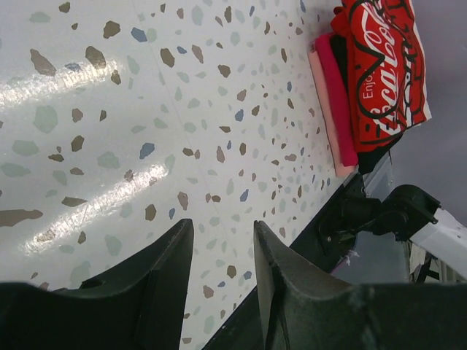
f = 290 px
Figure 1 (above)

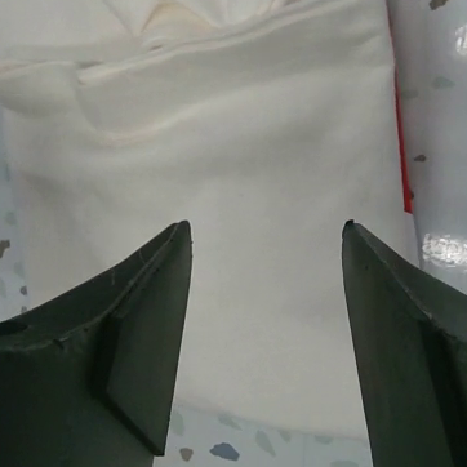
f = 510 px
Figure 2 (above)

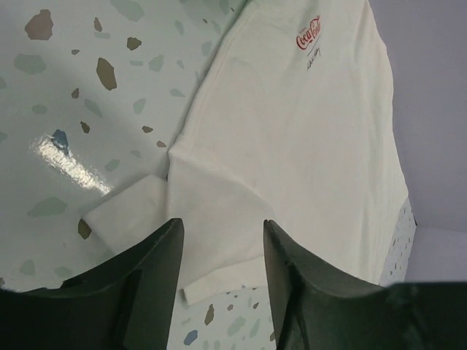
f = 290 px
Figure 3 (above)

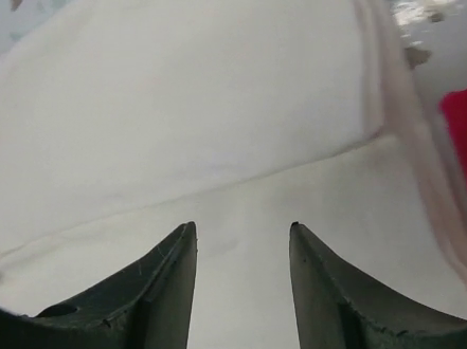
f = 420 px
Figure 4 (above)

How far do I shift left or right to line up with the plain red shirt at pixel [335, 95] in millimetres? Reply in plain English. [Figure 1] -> 171 mm to the right, approximately.
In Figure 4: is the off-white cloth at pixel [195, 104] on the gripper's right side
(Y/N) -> N
